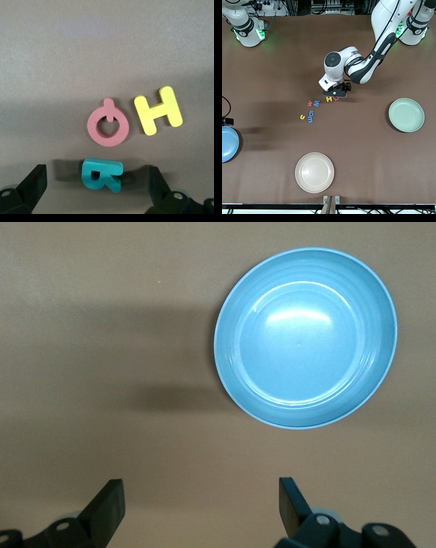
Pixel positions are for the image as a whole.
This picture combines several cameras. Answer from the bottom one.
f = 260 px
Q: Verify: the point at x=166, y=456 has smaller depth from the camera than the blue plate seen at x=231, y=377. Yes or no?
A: no
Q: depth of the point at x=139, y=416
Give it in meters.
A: 0.336 m
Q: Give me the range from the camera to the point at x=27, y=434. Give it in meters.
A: 0.348 m
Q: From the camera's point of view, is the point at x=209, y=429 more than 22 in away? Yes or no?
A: no
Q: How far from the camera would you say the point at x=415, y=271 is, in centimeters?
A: 28.1 cm
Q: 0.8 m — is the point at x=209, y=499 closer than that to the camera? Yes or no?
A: yes
